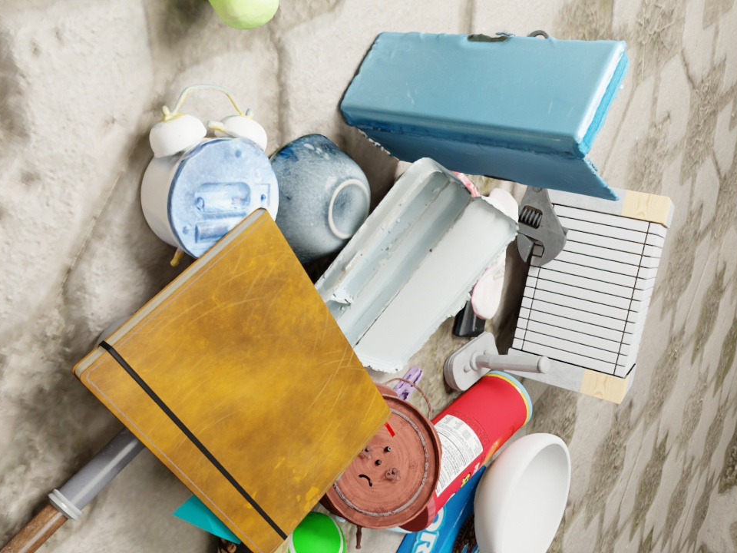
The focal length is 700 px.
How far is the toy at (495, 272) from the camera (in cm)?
73.4
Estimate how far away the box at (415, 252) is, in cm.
64.5
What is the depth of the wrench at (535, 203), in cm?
83.0
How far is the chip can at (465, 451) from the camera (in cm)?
81.0
